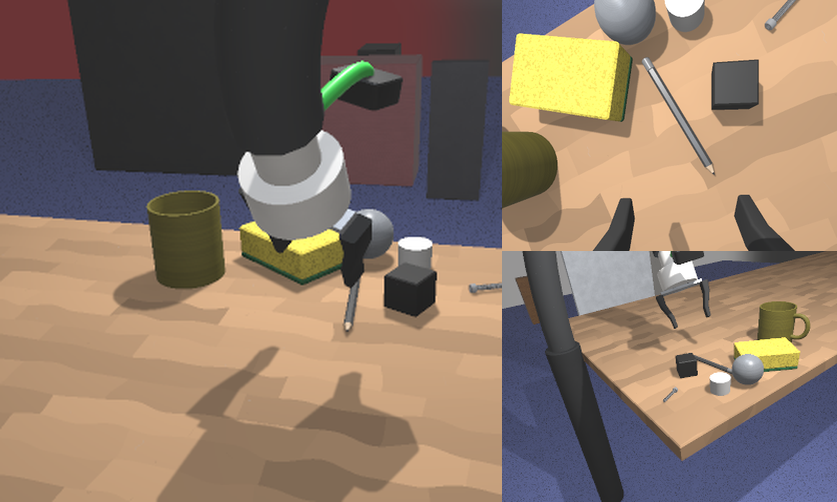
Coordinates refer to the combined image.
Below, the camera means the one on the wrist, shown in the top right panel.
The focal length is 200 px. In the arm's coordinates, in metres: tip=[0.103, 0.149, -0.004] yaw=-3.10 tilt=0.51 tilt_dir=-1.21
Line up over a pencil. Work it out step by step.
Pencil: pixel (677, 115)
Going straight down, the gripper lands at: (691, 181)
Gap right in the image ≈ -0.011 m
Gap up in the image ≈ 0.071 m
Image right, in the arm's axes = (cos(yaw), sin(yaw)) = (cos(-3.10), sin(-3.10)) = (-0.999, -0.042)
Image up, in the arm's axes = (-sin(yaw), cos(yaw)) = (0.042, -0.999)
Move = gap right × image right + gap up × image up = -0.011 × (-0.999, -0.042) + 0.071 × (0.042, -0.999) = (0.014, -0.070) m
Goal = tip + move = (0.103, 0.149) + (0.014, -0.070) = (0.117, 0.079) m
Length of the move = √(0.014² + (-0.070)²) = 0.071 m
Lined up before the move (within 0.02 m)? 0.071 ≥ 0.02, so no
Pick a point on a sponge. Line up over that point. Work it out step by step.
Sponge: pixel (571, 75)
Going straight down, the gripper lands at: (691, 181)
Gap right in the image ≈ -0.109 m
Gap up in the image ≈ 0.110 m
Image right, in the arm's axes = (cos(yaw), sin(yaw)) = (cos(-3.10), sin(-3.10)) = (-0.999, -0.042)
Image up, in the arm's axes = (-sin(yaw), cos(yaw)) = (0.042, -0.999)
Move = gap right × image right + gap up × image up = -0.109 × (-0.999, -0.042) + 0.110 × (0.042, -0.999) = (0.114, -0.105) m
Goal = tip + move = (0.103, 0.149) + (0.114, -0.105) = (0.217, 0.044) m
Length of the move = √(0.114² + (-0.105)²) = 0.155 m
Lined up before the move (within 0.02 m)? 0.155 ≥ 0.02, so no
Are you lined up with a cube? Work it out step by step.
Cube: pixel (734, 84)
Going straight down, the gripper lands at: (691, 181)
Gap right in the image ≈ 0.041 m
Gap up in the image ≈ 0.090 m
Image right, in the arm's axes = (cos(yaw), sin(yaw)) = (cos(-3.10), sin(-3.10)) = (-0.999, -0.042)
Image up, in the arm's axes = (-sin(yaw), cos(yaw)) = (0.042, -0.999)
Move = gap right × image right + gap up × image up = 0.041 × (-0.999, -0.042) + 0.090 × (0.042, -0.999) = (-0.037, -0.092) m
Goal = tip + move = (0.103, 0.149) + (-0.037, -0.092) = (0.066, 0.057) m
Length of the move = √((-0.037)² + (-0.092)²) = 0.099 m
Lined up (within 0.02 m)? 0.099 ≥ 0.02, so no
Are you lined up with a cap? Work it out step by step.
Cap: pixel (685, 3)
Going straight down, the gripper lands at: (691, 181)
Gap right in the image ≈ 0.001 m
Gap up in the image ≈ 0.169 m
Image right, in the arm's axes = (cos(yaw), sin(yaw)) = (cos(-3.10), sin(-3.10)) = (-0.999, -0.042)
Image up, in the arm's axes = (-sin(yaw), cos(yaw)) = (0.042, -0.999)
Move = gap right × image right + gap up × image up = 0.001 × (-0.999, -0.042) + 0.169 × (0.042, -0.999) = (0.006, -0.169) m
Goal = tip + move = (0.103, 0.149) + (0.006, -0.169) = (0.109, -0.020) m
Length of the move = √(0.006² + (-0.169)²) = 0.169 m
Lined up (within 0.02 m)? 0.169 ≥ 0.02, so no
